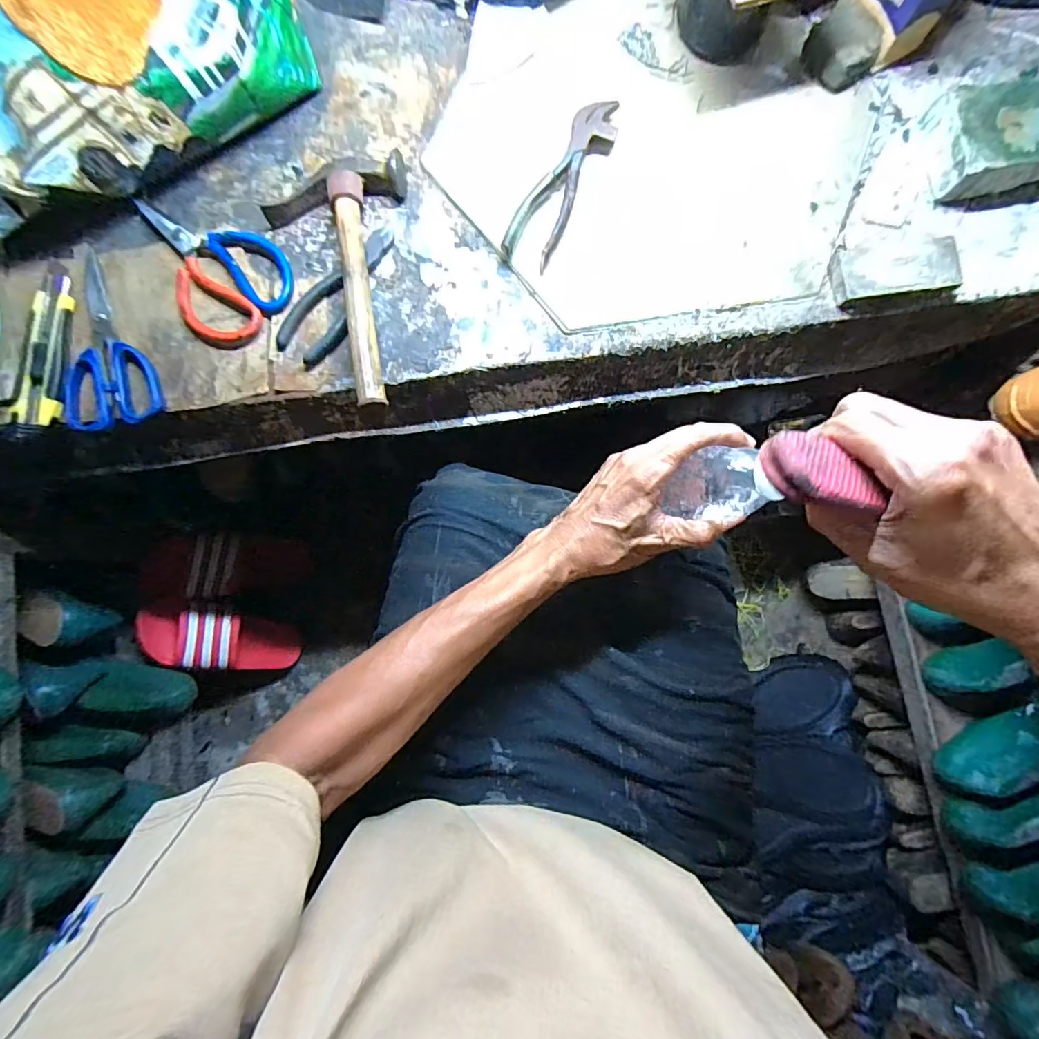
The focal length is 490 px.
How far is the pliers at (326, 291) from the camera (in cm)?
46.7
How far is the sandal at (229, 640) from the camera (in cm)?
84.6
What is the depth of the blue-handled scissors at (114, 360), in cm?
45.5
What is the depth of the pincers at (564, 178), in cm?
47.8
